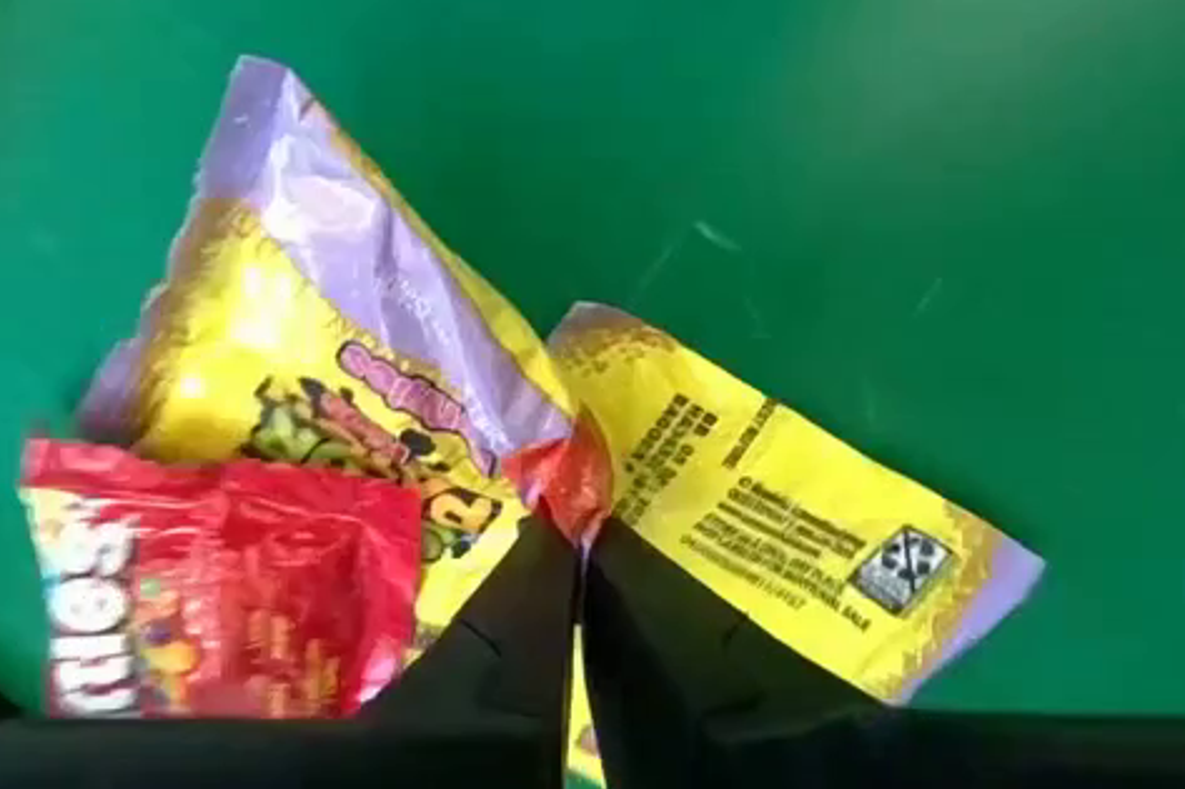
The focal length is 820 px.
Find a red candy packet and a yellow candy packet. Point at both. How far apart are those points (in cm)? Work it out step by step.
Red candy packet: at (226, 569), depth ~ 10.7 cm
Yellow candy packet: at (848, 559), depth ~ 11.6 cm
Difference across the image ~ 8.6 cm
Depth difference = 11.6 - 10.7 = 0.9 cm
Total distance = sqrt(difference across the image**2 + depth difference**2) = sqrt(8.6**2 + 0.9**2) = 8.6 cm
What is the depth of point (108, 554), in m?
0.107
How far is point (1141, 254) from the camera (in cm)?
9.8
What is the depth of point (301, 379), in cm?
10.7
